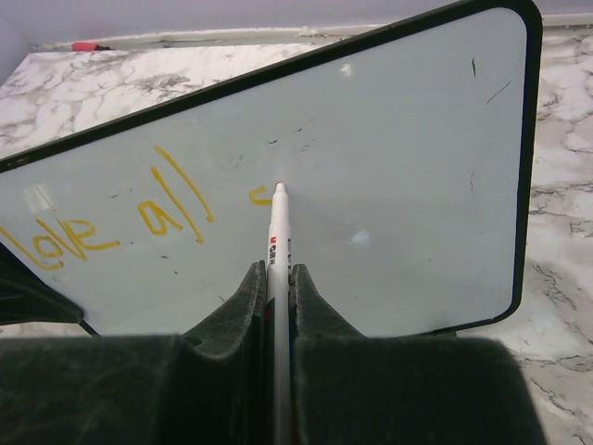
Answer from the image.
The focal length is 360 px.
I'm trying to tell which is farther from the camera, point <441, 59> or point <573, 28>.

Point <573, 28>

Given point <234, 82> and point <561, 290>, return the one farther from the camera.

Point <561, 290>

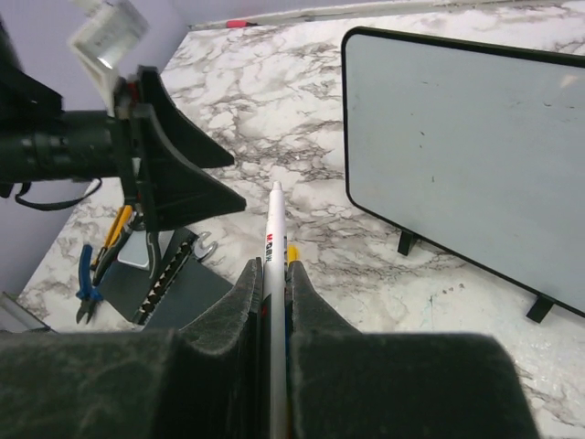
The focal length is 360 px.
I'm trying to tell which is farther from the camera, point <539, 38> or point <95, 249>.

Point <95, 249>

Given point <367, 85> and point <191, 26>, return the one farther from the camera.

Point <191, 26>

